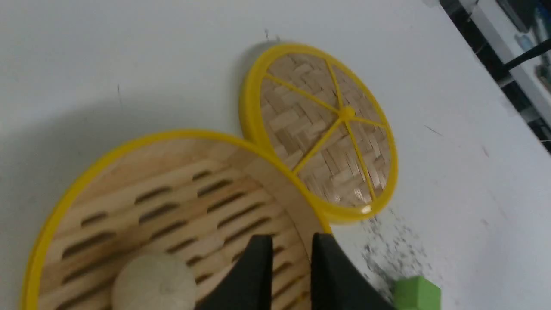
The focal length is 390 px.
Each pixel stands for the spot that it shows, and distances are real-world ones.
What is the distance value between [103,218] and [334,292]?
22.2 cm

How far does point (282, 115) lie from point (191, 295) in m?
0.214

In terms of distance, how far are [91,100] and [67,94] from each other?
0.72 inches

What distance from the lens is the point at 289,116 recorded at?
1.342 ft

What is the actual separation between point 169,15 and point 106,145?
6.85 inches

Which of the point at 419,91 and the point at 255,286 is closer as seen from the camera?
the point at 255,286

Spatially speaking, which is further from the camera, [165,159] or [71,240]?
[165,159]

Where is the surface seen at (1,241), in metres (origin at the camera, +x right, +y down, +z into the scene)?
(-0.178, 0.053, 0.251)

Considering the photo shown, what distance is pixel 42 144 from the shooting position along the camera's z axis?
290 millimetres

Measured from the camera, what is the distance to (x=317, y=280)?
101mm

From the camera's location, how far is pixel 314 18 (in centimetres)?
57.1

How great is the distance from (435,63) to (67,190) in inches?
27.23

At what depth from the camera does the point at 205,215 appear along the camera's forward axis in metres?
0.309

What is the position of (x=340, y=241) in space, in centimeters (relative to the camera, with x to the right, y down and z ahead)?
(6.7, 8.8, 41.9)

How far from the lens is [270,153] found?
386 millimetres

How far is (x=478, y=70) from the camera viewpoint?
0.841 m

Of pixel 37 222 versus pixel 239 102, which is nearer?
pixel 37 222

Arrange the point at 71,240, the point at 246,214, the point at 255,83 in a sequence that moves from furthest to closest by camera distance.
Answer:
1. the point at 255,83
2. the point at 246,214
3. the point at 71,240

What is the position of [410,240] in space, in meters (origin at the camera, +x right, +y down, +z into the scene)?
(0.165, 0.100, 0.483)

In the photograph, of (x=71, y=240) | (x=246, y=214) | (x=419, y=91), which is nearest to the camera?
(x=71, y=240)

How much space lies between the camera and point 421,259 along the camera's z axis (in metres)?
0.478

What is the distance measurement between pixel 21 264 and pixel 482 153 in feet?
2.254

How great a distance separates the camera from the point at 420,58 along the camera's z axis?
712 mm
